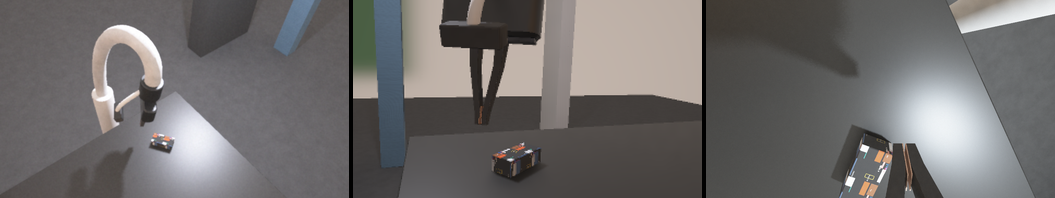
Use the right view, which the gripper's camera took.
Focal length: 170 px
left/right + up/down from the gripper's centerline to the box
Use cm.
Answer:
3.2 left, then 7.2 down
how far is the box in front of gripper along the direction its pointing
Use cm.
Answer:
4.8
